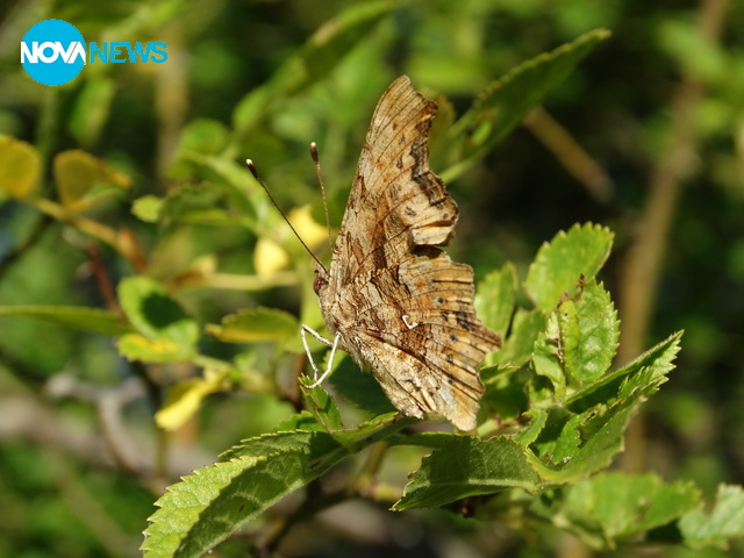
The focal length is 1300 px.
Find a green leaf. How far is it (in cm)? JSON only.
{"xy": [513, 100], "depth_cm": 14.0}
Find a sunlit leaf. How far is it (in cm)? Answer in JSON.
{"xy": [256, 326], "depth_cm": 13.4}
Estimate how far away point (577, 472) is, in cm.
11.4
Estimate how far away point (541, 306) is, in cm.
13.3
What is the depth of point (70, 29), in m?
0.164
